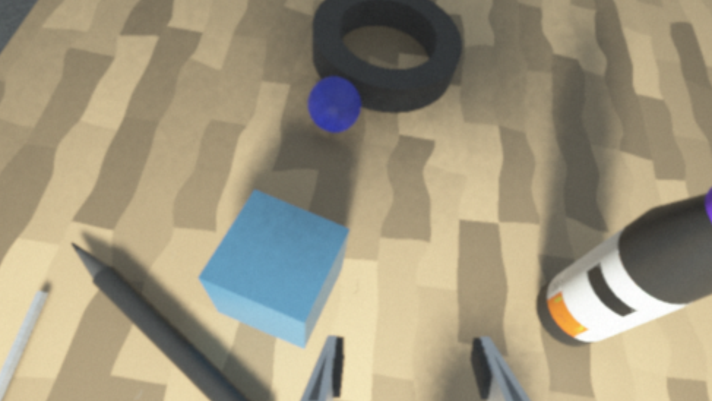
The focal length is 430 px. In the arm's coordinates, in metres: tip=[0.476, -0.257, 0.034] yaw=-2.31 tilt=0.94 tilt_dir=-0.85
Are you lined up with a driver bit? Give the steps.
Driver bit: pixel (3, 379)
Spot straight below the gripper: (365, 393)
Offset right in the picture ≈ -0.176 m
Offset up in the picture ≈ 0.001 m
Picture right, in the arm's axes = (cos(yaw), sin(yaw)) = (cos(-2.31), sin(-2.31)) = (-0.674, -0.739)
Picture up, in the arm's axes = (-sin(yaw), cos(yaw)) = (0.739, -0.674)
Move = offset right × picture right + offset up × picture up = -0.176 × (-0.674, -0.739) + 0.001 × (0.739, -0.674) = (0.119, 0.129) m
New position = tip + move = (0.476, -0.257) + (0.119, 0.129) = (0.595, -0.128) m
Length of the move = √(0.119² + 0.129²) = 0.176 m
Lined up (within 0.02 m)? 0.176 ≥ 0.02, so no
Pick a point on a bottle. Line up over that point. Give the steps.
Bottle: pixel (674, 255)
Spot straight below the gripper: (365, 393)
Offset right in the picture ≈ 0.112 m
Offset up in the picture ≈ 0.043 m
Picture right, in the arm's axes = (cos(yaw), sin(yaw)) = (cos(-2.31), sin(-2.31)) = (-0.674, -0.739)
Picture up, in the arm's axes = (-sin(yaw), cos(yaw)) = (0.739, -0.674)
Move = offset right × picture right + offset up × picture up = 0.112 × (-0.674, -0.739) + 0.043 × (0.739, -0.674) = (-0.044, -0.112) m
New position = tip + move = (0.476, -0.257) + (-0.044, -0.112) = (0.432, -0.369) m
Length of the move = √((-0.044)² + (-0.112)²) = 0.120 m
Lined up before moving (within 0.02 m)? 0.120 ≥ 0.02, so no
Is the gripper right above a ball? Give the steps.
Ball: pixel (334, 104)
Spot straight below the gripper: (365, 393)
Offset right in the picture ≈ -0.027 m
Offset up in the picture ≈ 0.173 m
Picture right, in the arm's axes = (cos(yaw), sin(yaw)) = (cos(-2.31), sin(-2.31)) = (-0.674, -0.739)
Picture up, in the arm's axes = (-sin(yaw), cos(yaw)) = (0.739, -0.674)
Move = offset right × picture right + offset up × picture up = -0.027 × (-0.674, -0.739) + 0.173 × (0.739, -0.674) = (0.146, -0.097) m
New position = tip + move = (0.476, -0.257) + (0.146, -0.097) = (0.622, -0.354) m
Length of the move = √(0.146² + (-0.097)²) = 0.175 m
Lined up (within 0.02 m)? 0.175 ≥ 0.02, so no
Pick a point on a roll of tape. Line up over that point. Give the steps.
Roll of tape: pixel (401, 18)
Spot straight below the gripper: (365, 393)
Offset right in the picture ≈ 0.023 m
Offset up in the picture ≈ 0.293 m
Picture right, in the arm's axes = (cos(yaw), sin(yaw)) = (cos(-2.31), sin(-2.31)) = (-0.674, -0.739)
Picture up, in the arm's axes = (-sin(yaw), cos(yaw)) = (0.739, -0.674)
Move = offset right × picture right + offset up × picture up = 0.023 × (-0.674, -0.739) + 0.293 × (0.739, -0.674) = (0.201, -0.214) m
New position = tip + move = (0.476, -0.257) + (0.201, -0.214) = (0.677, -0.471) m
Length of the move = √(0.201² + (-0.214)²) = 0.294 m
Lined up before moving (within 0.02 m)? 0.294 ≥ 0.02, so no
